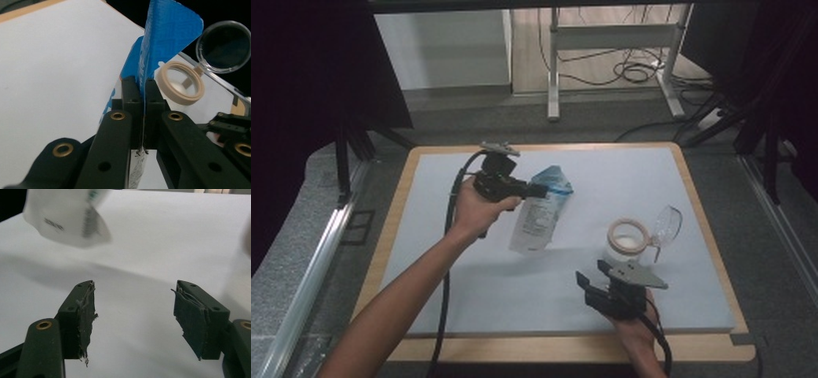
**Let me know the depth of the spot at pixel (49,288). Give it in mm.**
207mm

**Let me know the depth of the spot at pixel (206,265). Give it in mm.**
211mm

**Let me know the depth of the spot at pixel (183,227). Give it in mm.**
287mm

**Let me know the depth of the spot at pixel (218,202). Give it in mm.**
348mm

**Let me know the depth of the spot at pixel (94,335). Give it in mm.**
155mm

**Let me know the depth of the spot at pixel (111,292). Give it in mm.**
192mm

